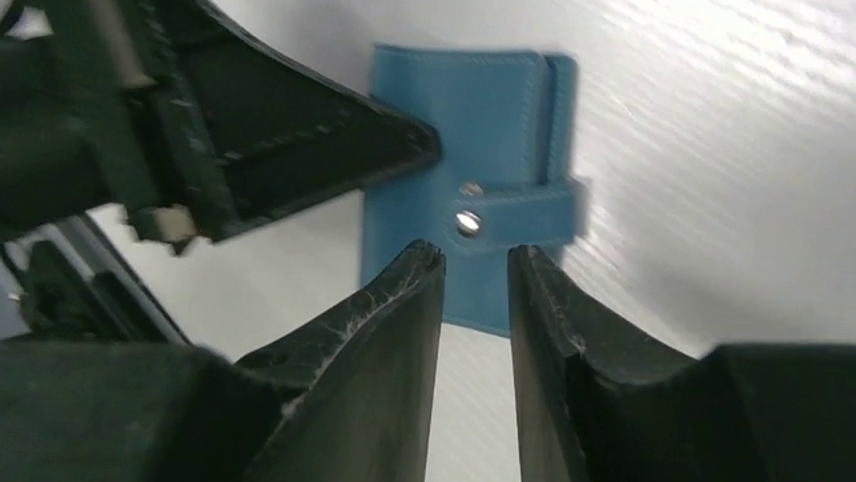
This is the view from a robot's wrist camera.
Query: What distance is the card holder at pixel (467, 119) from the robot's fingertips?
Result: 7.6 centimetres
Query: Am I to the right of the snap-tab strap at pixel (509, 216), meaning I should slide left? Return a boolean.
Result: false
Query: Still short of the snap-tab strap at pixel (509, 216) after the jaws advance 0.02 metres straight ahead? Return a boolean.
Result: true
